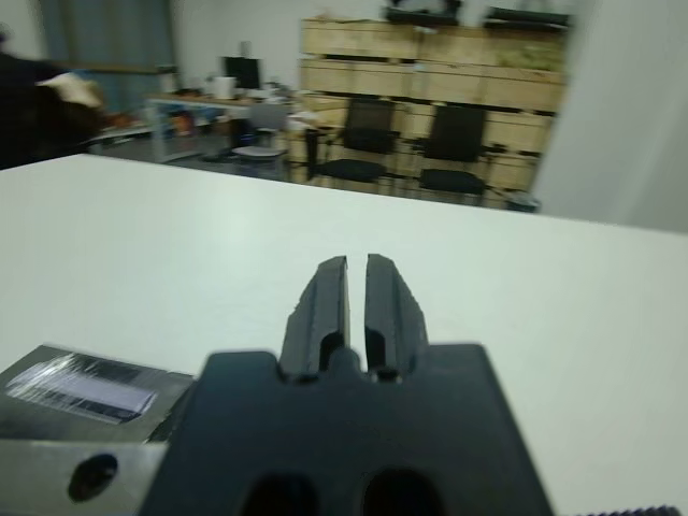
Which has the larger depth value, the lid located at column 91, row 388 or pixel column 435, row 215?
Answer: pixel column 435, row 215
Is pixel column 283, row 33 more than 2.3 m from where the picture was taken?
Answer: Yes
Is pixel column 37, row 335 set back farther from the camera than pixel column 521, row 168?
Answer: No
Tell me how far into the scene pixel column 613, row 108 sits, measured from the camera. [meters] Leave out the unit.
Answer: 2.1
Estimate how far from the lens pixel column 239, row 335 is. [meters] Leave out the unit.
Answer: 0.3
